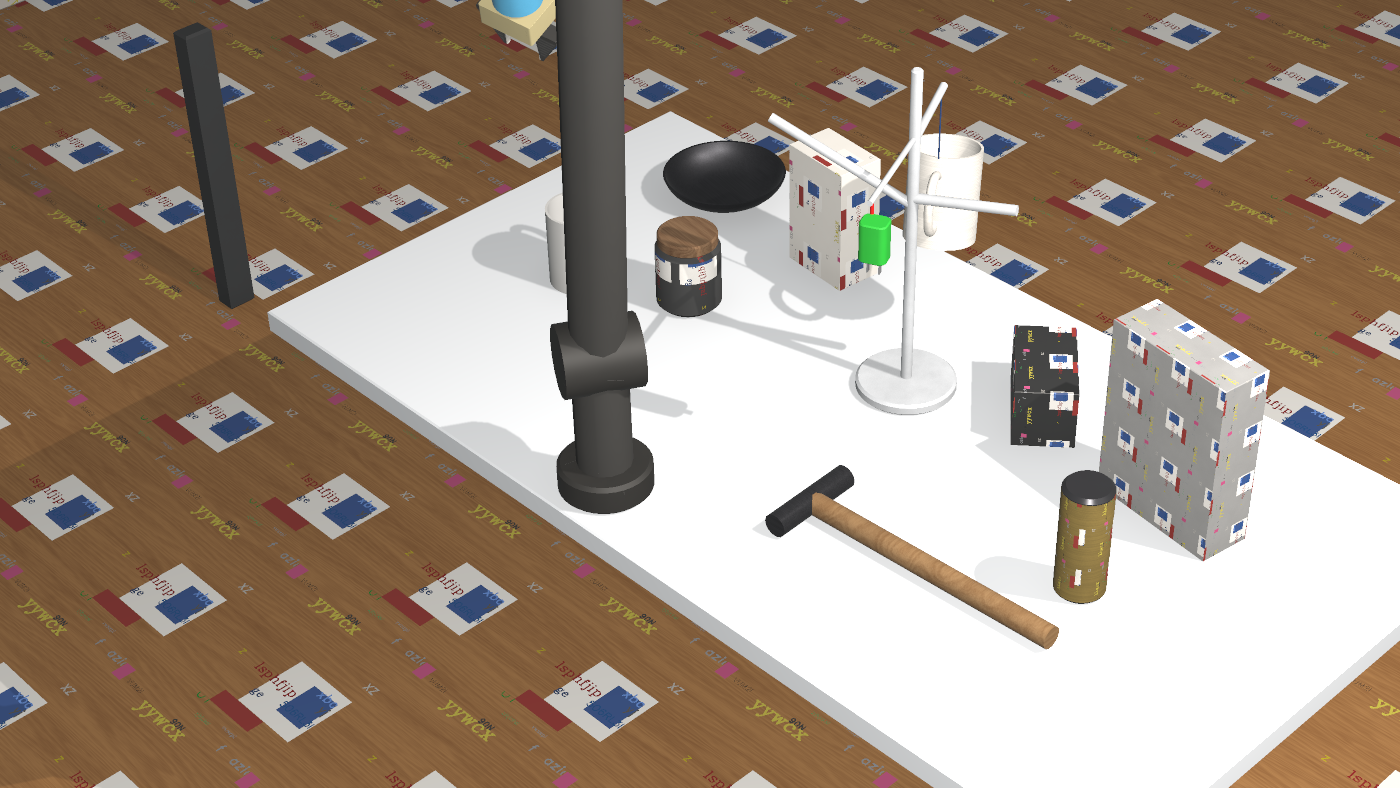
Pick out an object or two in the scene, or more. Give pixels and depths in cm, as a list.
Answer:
- box (830, 209): 277.2 cm

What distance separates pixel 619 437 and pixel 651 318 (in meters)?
0.343

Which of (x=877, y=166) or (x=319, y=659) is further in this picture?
(x=319, y=659)

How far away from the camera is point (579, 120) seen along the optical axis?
2.200 meters

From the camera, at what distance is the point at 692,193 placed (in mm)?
2997

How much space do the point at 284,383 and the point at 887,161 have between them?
1.177m

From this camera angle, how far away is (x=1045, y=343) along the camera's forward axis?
8.554ft

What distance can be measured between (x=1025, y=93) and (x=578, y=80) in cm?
241.0

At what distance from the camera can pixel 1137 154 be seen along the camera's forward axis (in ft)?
14.012

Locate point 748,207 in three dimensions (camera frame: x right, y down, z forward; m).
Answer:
(0.059, -0.229, 2.935)

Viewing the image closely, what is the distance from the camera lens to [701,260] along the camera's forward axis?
2.740 m

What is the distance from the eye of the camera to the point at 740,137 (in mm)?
4349

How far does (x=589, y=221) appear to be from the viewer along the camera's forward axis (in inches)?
89.78

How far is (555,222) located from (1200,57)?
2.141 metres

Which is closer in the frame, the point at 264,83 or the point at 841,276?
the point at 841,276

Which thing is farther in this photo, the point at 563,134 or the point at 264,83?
the point at 264,83

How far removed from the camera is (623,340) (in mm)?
2405

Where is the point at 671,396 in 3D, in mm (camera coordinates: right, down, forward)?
(-32, 3, 2665)
